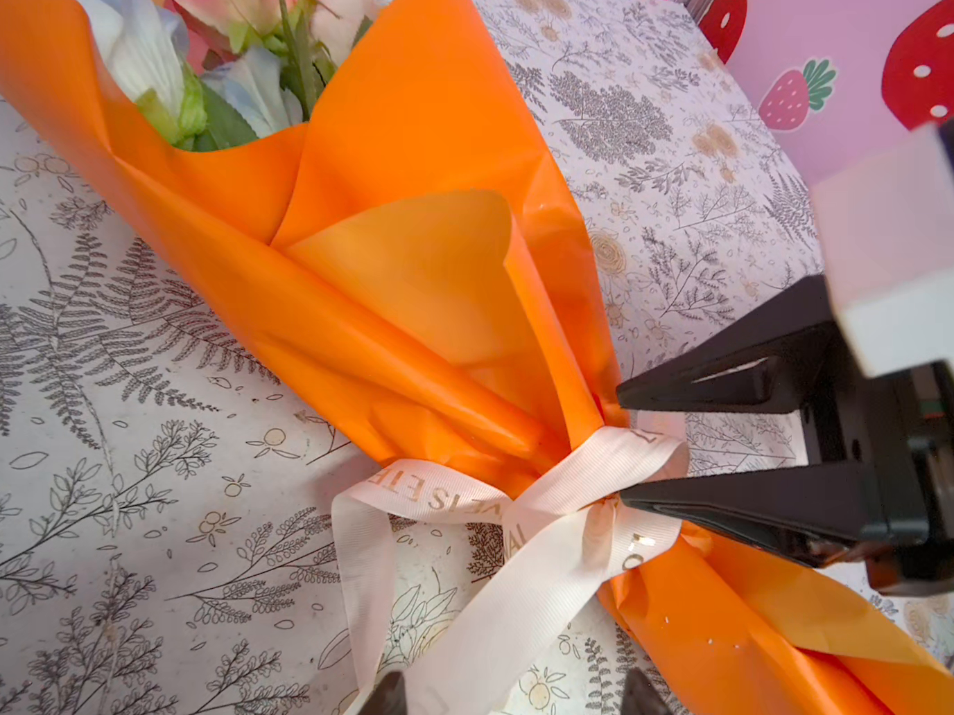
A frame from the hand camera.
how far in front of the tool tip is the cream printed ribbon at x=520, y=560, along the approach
5.7 cm
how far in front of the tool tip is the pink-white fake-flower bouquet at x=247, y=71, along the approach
18.1 cm
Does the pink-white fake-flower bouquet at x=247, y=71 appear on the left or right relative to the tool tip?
left
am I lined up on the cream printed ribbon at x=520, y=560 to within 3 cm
yes
